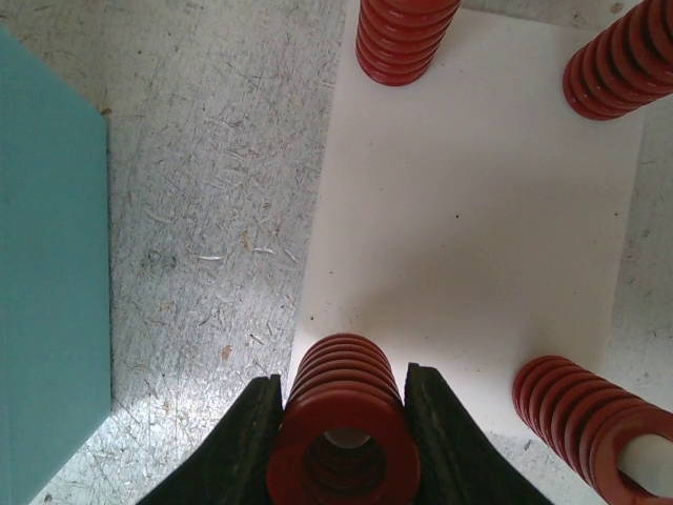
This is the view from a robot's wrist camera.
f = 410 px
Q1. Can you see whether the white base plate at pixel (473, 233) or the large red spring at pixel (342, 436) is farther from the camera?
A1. the white base plate

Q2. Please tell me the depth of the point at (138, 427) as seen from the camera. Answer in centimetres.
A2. approx. 17.0 cm

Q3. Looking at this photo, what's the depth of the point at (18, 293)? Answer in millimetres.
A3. approx. 112 mm

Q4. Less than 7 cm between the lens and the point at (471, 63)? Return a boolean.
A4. false

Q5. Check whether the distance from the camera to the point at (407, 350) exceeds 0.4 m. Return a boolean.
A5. false

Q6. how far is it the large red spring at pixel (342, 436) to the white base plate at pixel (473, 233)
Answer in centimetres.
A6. approx. 10.3 cm

